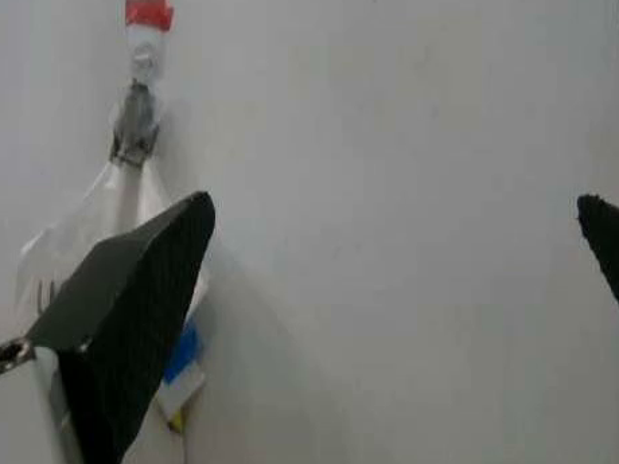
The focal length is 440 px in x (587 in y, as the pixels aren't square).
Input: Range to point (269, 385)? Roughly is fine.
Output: Its depth is about 46 centimetres.
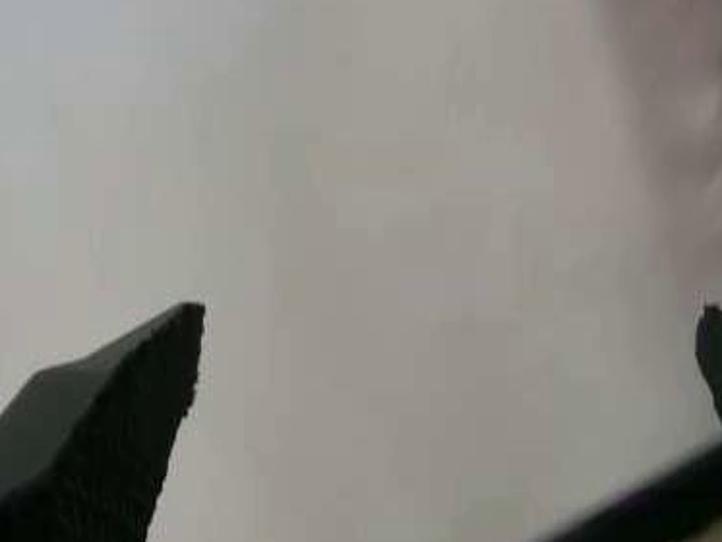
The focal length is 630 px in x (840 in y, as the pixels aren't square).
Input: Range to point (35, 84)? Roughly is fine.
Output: Its depth is about 36 centimetres.
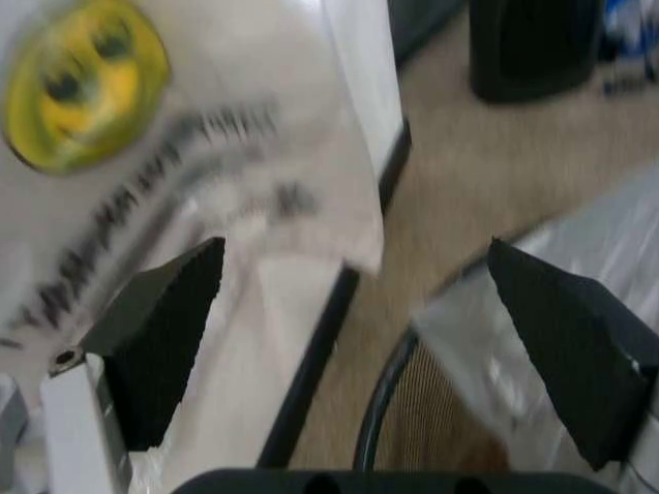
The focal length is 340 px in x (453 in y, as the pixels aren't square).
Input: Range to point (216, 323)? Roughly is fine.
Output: Its depth is about 30 centimetres.
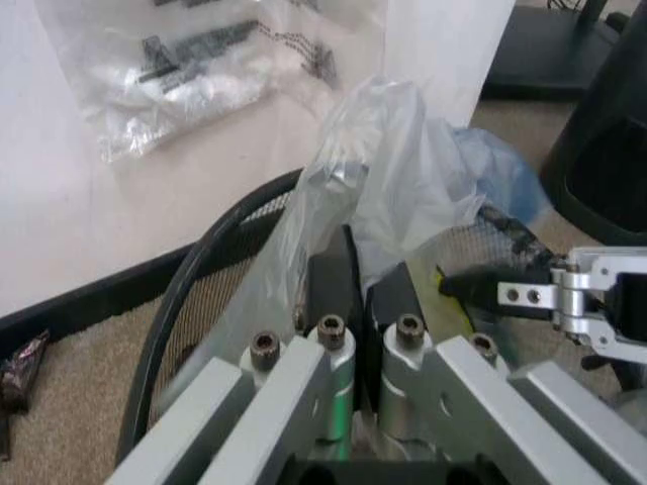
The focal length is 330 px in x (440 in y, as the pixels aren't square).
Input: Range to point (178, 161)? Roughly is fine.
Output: Its depth is about 36 centimetres.
